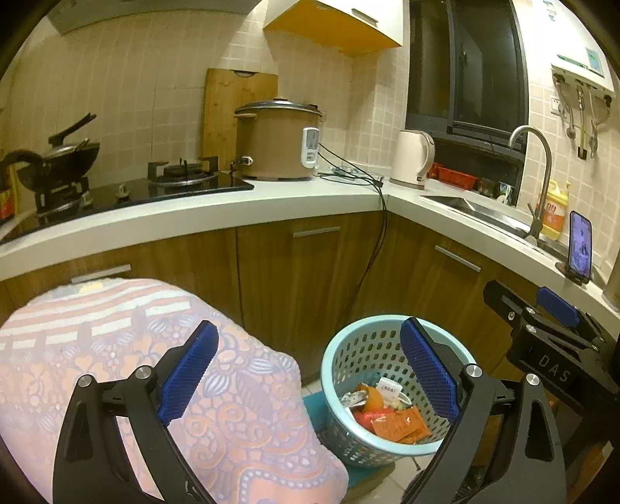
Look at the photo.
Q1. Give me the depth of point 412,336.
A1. I'd say 9.5 cm.

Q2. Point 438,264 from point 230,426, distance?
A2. It's about 59.3 cm.

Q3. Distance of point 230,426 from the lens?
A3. About 17.4 cm.

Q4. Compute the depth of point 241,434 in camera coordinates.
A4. The camera is 16.8 cm from point 241,434.

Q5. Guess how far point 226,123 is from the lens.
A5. The camera is 78.1 cm from point 226,123.

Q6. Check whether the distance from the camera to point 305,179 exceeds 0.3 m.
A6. yes

